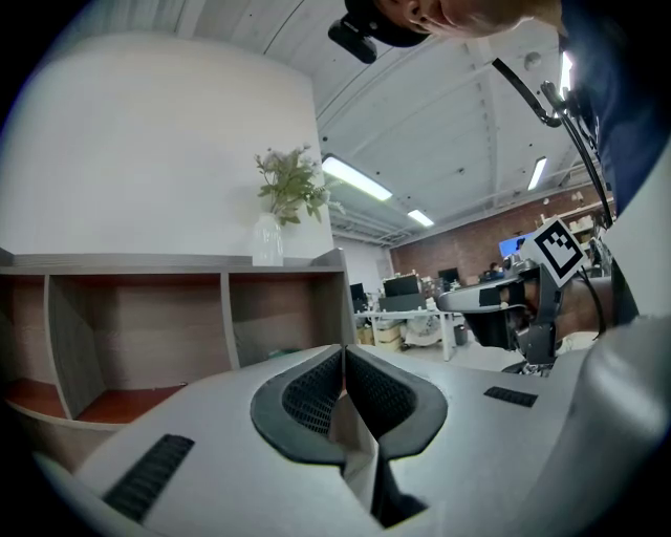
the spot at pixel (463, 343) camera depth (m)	2.17
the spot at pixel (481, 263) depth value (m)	3.40
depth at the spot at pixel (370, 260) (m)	4.83
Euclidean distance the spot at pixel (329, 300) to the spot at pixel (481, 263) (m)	4.93
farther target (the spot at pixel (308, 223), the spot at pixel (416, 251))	spot at pixel (416, 251)
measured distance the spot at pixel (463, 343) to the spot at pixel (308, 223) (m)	3.17
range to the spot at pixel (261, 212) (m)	0.40
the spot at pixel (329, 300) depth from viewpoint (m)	0.42
